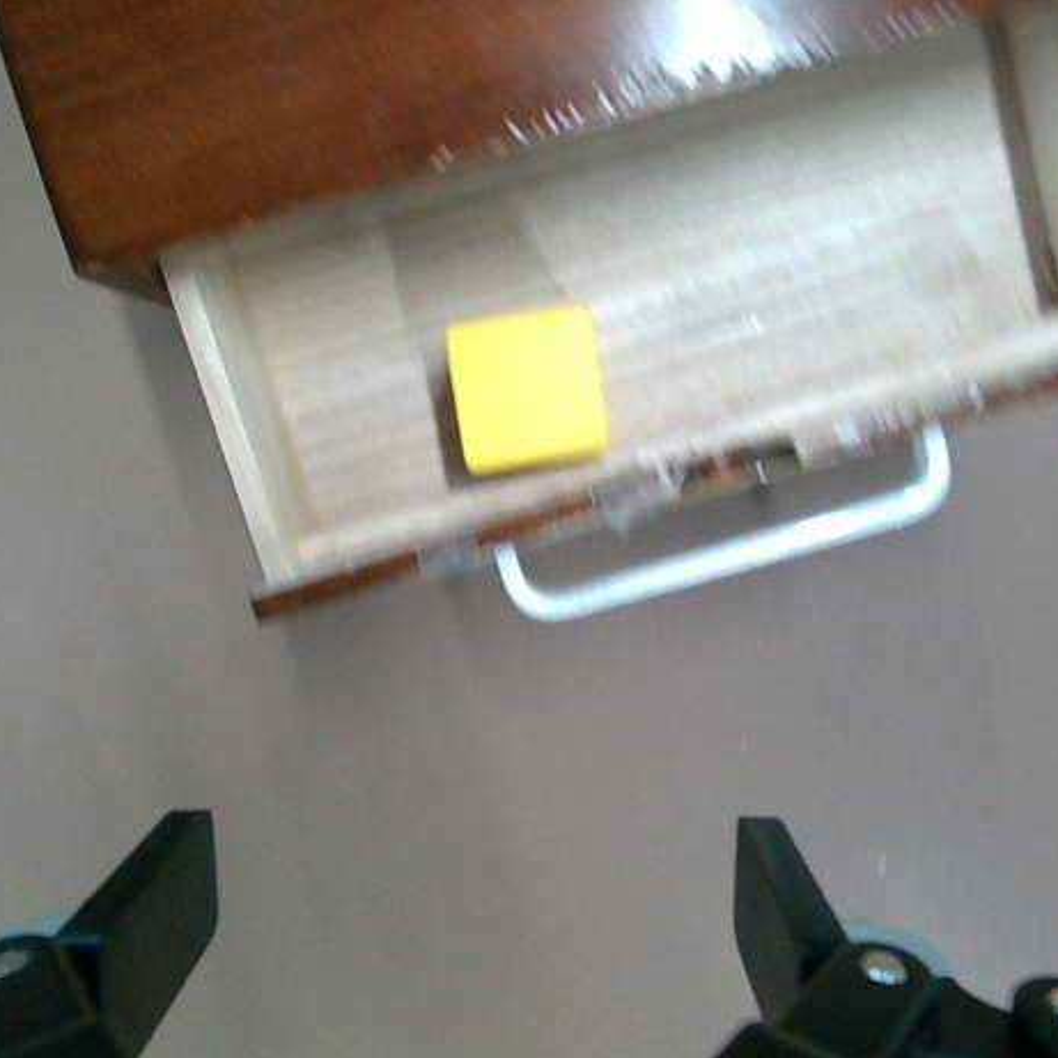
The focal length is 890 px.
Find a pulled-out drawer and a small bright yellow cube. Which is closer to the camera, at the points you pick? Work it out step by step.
Pulled-out drawer: pixel (825, 260), depth ≈ 33.7 cm
Small bright yellow cube: pixel (524, 368), depth ≈ 29.5 cm
Depths: 29.5 < 33.7
Closer to the camera: small bright yellow cube
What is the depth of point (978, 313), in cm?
33.9
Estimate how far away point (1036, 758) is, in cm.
47.7
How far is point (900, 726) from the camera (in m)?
0.477
